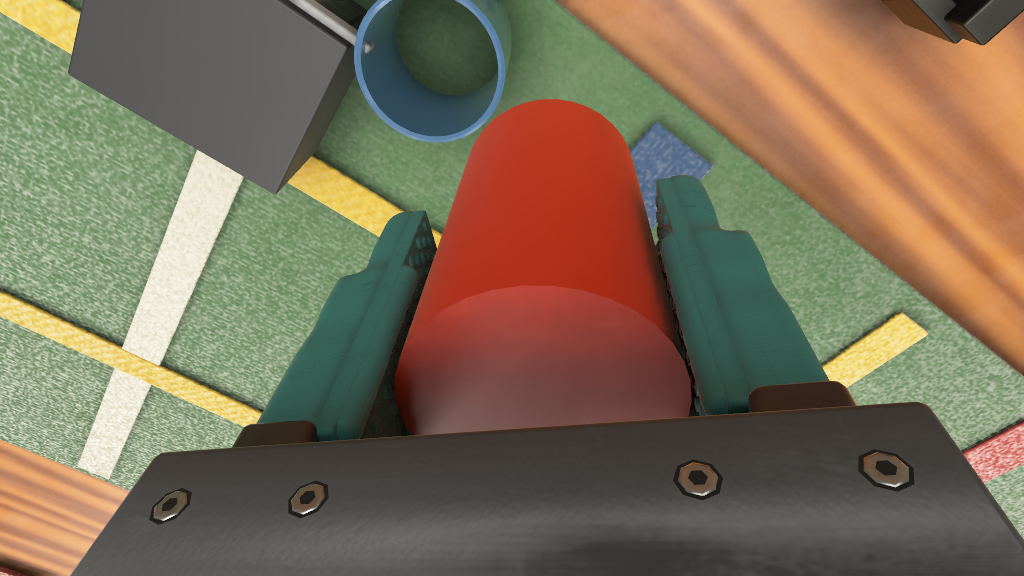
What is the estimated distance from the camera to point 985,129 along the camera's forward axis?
1.424 ft

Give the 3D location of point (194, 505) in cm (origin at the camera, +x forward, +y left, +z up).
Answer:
(6.8, 3.8, -2.6)

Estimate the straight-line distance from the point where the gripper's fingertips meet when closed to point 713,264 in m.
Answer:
0.056

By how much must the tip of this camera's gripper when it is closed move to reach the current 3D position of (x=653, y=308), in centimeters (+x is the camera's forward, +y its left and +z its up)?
(-5.2, -1.6, -1.6)

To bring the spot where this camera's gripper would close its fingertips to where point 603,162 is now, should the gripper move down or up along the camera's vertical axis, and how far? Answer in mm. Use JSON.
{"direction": "up", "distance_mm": 19}

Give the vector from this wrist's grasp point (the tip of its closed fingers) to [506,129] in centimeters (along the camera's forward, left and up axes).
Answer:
(0.9, 1.0, 3.2)

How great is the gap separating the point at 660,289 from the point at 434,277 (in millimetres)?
45

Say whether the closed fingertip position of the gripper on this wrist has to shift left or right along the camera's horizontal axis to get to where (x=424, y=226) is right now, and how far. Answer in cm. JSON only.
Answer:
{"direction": "left", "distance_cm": 3.1}

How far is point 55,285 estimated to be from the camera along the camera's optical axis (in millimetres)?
562

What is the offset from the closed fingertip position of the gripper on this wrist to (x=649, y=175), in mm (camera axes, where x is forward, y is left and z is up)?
(295, -99, 76)

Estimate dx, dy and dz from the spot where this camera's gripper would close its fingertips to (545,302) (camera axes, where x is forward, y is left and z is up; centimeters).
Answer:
(-5.8, 0.3, -1.5)

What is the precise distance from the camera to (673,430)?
64mm

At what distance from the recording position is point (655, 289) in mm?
109

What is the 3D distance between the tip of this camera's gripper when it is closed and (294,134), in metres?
0.278

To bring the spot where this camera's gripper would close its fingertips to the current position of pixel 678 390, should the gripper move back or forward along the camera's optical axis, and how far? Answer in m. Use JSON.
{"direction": "back", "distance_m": 0.049}

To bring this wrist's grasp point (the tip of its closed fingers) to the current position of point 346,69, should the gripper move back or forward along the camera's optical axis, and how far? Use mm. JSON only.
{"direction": "forward", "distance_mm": 221}

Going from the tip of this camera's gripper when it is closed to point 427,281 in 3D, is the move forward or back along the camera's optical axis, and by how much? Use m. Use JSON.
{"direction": "back", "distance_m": 0.032}

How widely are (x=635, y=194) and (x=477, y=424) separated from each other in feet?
0.231

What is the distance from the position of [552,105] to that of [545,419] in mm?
99

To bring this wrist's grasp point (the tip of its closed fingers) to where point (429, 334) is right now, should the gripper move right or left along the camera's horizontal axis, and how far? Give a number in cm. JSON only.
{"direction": "left", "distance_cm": 2.3}
